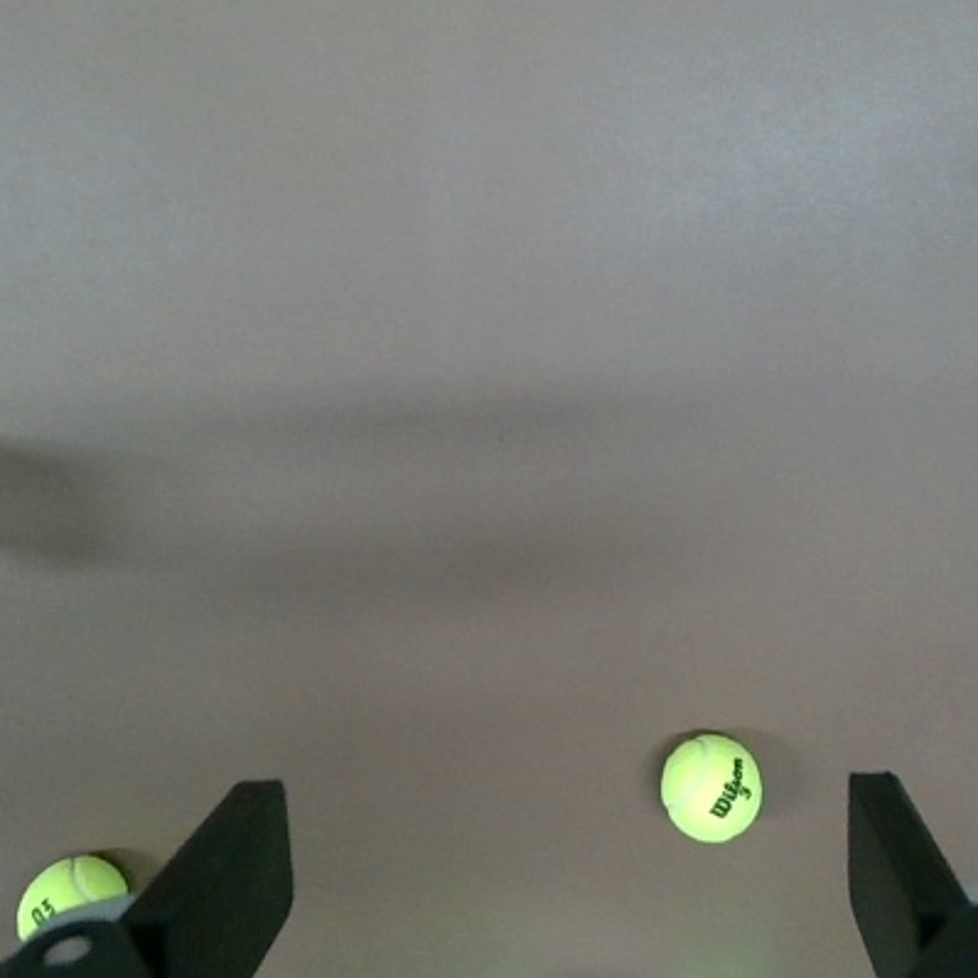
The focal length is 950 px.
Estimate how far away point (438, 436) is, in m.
0.64
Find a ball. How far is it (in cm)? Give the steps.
Position in the image: (711, 790)
Edges: (711, 733), (711, 844)
Size in pixels = 844 - 733 = 111 px
Real size ≈ 7.0 cm
Depth = focal length * real size / size in pixels = 950 * 7.0 / 111 = 59.9 cm
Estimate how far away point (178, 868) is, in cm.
12.0
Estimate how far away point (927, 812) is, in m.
0.68
